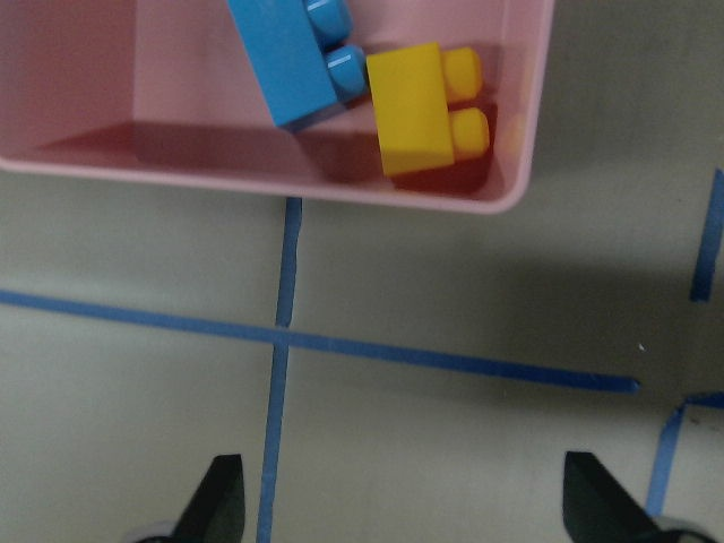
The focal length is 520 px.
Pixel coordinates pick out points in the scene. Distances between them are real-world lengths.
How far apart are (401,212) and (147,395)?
0.214m

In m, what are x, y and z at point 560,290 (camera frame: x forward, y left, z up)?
(0.308, -0.114, -0.012)

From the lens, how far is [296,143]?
31.7 centimetres

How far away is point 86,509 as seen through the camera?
380mm

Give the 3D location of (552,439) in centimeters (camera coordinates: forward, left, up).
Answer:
(32.0, -11.4, -10.4)

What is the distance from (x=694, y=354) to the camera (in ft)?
0.988

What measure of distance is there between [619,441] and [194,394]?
27.3 centimetres

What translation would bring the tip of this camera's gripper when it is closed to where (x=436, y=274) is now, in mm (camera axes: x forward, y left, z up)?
(158, -30, 56)

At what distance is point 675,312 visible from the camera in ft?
0.984

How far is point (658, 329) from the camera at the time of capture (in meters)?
0.302

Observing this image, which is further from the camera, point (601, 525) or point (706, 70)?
point (706, 70)

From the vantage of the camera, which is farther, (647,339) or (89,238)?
(89,238)

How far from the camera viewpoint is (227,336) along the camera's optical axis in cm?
34.5

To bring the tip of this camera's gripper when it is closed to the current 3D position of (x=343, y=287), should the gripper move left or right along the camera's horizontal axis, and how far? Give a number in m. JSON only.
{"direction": "left", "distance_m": 0.027}

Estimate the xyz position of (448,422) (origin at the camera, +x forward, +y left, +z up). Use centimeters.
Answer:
(32.9, -5.1, -9.6)

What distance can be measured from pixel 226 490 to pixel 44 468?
335 mm

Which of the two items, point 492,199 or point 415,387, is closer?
point 492,199

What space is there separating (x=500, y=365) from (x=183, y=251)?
21.4 centimetres

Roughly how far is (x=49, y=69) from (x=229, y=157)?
0.335ft

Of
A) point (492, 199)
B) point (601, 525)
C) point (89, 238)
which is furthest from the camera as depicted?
point (89, 238)

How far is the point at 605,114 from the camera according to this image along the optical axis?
292mm

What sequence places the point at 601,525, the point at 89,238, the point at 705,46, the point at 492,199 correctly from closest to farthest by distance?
the point at 601,525, the point at 492,199, the point at 705,46, the point at 89,238

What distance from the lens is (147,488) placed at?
370mm

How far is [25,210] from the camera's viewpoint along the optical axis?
35.6cm

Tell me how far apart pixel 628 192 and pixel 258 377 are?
0.252 metres

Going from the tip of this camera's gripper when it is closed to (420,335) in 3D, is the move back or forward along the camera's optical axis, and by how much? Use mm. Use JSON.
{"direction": "forward", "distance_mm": 165}

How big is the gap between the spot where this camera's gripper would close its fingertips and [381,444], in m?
0.186
